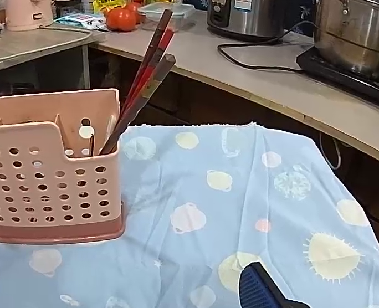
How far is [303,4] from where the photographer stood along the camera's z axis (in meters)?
1.090

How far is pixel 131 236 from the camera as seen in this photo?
358 millimetres

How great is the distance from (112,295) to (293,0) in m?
1.153

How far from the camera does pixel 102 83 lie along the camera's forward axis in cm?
105.4

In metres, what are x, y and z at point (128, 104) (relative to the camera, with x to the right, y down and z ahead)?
(-0.056, -0.047, 0.315)

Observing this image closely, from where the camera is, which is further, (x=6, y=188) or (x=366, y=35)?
(x=366, y=35)

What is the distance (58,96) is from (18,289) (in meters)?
0.196

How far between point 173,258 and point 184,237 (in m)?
0.032

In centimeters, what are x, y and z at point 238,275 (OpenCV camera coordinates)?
(5.1, 11.8, 32.4)

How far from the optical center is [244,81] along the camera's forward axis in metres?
0.705

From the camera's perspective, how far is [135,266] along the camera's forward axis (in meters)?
0.326

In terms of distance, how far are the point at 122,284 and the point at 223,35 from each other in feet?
2.850

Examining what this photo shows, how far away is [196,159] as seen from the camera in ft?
1.559

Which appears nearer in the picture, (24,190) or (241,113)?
(24,190)

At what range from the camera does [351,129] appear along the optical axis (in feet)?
1.906

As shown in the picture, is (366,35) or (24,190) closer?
(24,190)

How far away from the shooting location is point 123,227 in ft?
1.209

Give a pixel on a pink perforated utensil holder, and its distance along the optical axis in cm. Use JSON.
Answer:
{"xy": [32, 175], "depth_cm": 29.1}
